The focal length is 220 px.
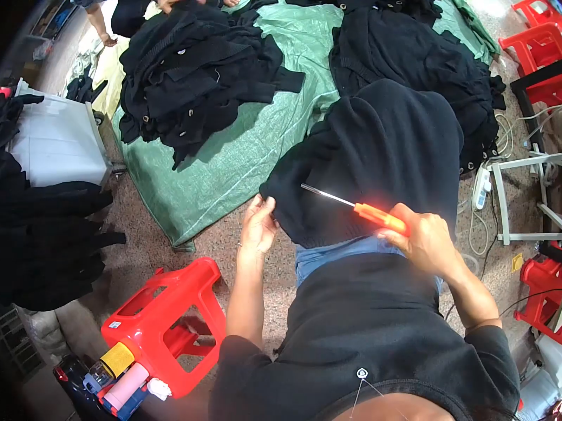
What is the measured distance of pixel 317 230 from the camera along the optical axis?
0.405 metres

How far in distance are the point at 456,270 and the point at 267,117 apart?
734 millimetres

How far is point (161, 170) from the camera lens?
0.844m

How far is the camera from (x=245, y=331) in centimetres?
35.7

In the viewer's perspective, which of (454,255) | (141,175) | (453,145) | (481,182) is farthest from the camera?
(141,175)

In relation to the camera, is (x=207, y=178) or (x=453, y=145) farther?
(x=207, y=178)

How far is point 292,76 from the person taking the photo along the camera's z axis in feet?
2.251

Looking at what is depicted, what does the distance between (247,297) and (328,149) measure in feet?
1.089

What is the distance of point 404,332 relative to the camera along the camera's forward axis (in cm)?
19.3

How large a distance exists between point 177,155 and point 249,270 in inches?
24.17

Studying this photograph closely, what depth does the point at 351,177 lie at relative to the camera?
0.354m

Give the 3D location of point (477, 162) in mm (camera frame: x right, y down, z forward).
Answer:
(725, -188, 542)

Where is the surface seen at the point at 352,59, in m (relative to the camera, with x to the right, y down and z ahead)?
(0.227, -0.513, 0.569)

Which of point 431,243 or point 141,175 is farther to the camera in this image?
point 141,175

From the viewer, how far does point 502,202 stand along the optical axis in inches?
20.31

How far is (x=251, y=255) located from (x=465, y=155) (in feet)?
2.487

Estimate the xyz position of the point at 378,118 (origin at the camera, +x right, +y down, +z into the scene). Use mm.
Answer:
(159, -156, 309)

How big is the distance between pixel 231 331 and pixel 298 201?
29.4 cm

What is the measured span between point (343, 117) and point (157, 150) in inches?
32.90

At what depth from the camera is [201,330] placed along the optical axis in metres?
0.956

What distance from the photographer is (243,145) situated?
30.50 inches

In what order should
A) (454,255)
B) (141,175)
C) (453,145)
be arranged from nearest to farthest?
1. (454,255)
2. (453,145)
3. (141,175)
